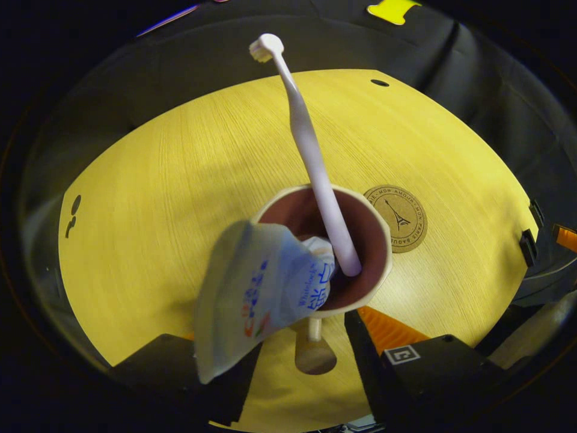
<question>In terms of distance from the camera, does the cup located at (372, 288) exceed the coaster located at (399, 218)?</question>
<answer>Nope</answer>
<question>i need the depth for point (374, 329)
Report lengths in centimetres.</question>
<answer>9.0 centimetres</answer>
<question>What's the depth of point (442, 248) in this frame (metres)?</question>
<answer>0.181 metres</answer>
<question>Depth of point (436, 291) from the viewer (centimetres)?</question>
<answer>15.9 centimetres</answer>
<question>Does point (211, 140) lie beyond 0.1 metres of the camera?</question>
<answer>Yep</answer>
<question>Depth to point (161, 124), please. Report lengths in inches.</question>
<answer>12.5 inches</answer>
